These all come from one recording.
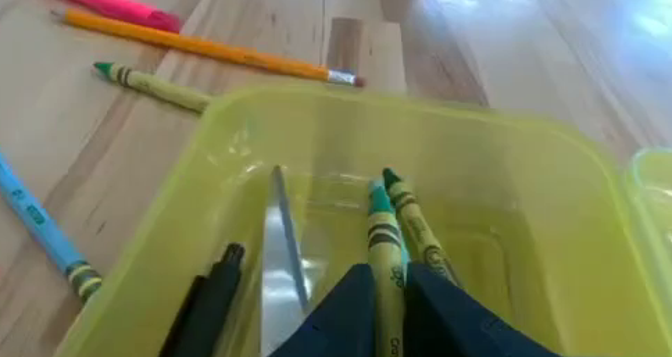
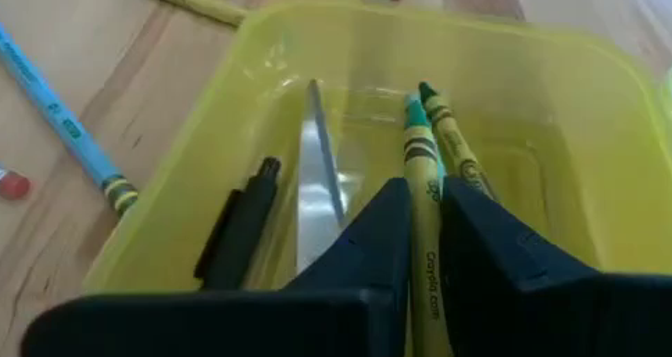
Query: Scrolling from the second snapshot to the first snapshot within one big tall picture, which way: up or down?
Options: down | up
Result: up
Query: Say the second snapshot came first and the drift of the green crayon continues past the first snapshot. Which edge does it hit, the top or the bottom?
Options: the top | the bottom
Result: the bottom
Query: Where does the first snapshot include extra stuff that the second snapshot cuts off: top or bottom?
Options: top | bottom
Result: top
